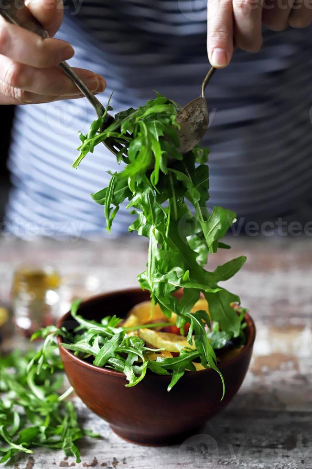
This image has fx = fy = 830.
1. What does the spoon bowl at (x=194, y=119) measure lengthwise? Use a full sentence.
Tip to tip, the spoon bowl at (x=194, y=119) measures about 2.6 in.
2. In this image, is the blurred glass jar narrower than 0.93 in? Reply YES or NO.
NO
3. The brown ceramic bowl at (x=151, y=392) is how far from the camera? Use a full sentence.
In this image, the depth of the brown ceramic bowl at (x=151, y=392) is roughly 23.1 in.
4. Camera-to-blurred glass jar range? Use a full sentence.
As far as I can tell, the blurred glass jar is 32.9 in from the camera.
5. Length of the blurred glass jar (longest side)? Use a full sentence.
The object referred to as the blurred glass jar is roughly 2.9 in long.
